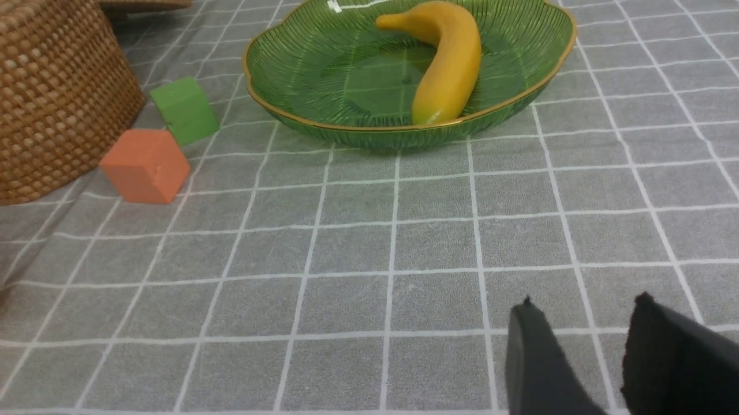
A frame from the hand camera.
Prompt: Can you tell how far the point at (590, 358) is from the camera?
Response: The point at (590, 358) sits 23.6 centimeters from the camera.

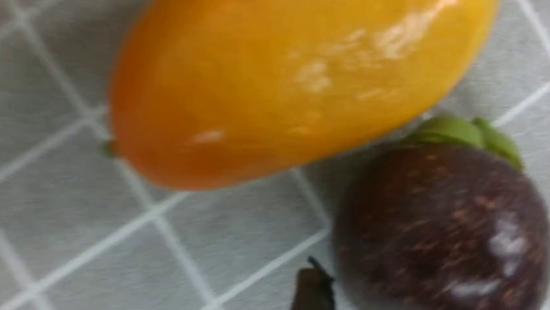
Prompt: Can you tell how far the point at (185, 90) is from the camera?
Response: The point at (185, 90) sits 14.0 centimeters from the camera.

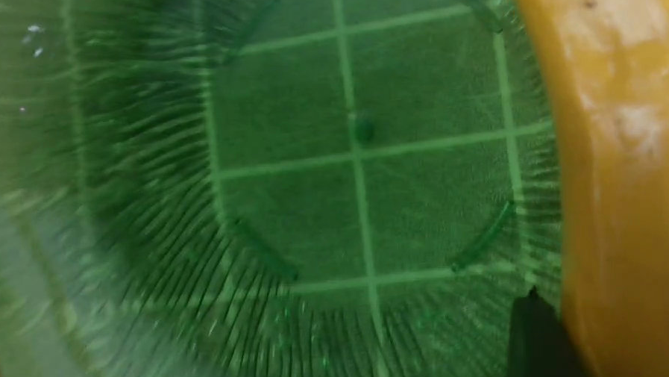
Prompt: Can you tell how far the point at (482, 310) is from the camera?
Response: The point at (482, 310) sits 20.6 centimeters from the camera.

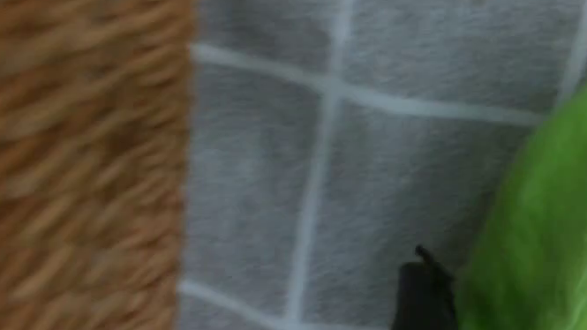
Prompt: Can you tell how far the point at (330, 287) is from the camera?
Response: The point at (330, 287) sits 16.1 centimeters from the camera.

